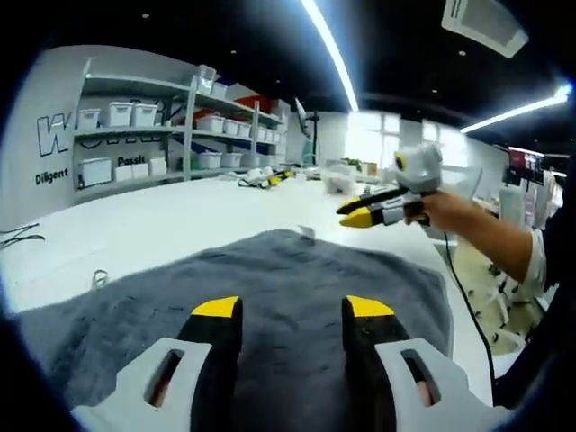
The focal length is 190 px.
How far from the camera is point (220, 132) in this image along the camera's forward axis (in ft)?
8.408

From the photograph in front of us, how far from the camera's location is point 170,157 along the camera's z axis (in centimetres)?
236.3

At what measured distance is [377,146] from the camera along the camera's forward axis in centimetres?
504.2

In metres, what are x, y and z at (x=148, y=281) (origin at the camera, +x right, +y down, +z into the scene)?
(-0.175, 0.081, 0.174)

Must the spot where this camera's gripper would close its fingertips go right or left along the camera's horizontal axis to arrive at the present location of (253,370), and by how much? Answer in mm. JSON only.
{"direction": "left", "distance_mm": 26}

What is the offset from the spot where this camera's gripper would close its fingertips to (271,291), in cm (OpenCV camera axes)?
(-2.0, 3.5, 7.8)

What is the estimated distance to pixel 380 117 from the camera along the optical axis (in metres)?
4.795

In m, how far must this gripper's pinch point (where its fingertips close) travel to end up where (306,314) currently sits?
0.070

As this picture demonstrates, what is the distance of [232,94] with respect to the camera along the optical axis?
334.4 centimetres

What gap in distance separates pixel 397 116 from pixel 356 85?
1.930 m

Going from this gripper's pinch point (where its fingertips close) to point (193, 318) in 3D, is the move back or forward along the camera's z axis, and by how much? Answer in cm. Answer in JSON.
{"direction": "back", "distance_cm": 4.9}

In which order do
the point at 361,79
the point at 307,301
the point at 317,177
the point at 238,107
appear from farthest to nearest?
the point at 361,79
the point at 238,107
the point at 317,177
the point at 307,301

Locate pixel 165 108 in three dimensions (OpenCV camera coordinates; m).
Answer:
(-1.859, -1.567, 2.028)

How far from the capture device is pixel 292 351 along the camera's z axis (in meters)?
0.128

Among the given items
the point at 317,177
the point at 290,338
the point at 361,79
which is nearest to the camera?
the point at 290,338

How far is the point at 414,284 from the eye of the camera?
0.705ft

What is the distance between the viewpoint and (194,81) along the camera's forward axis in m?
1.763

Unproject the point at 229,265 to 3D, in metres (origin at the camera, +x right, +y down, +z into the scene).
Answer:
(-0.082, 0.068, 0.239)

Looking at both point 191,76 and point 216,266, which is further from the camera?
point 191,76

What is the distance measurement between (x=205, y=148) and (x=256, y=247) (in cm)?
340.7

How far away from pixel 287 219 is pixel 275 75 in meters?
3.906

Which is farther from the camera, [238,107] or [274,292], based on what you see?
[238,107]

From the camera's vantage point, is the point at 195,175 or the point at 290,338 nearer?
the point at 290,338

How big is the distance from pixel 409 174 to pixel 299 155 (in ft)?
18.418

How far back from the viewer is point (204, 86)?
6.659 ft

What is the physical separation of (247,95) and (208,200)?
4.210 metres

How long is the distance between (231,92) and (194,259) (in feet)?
13.803
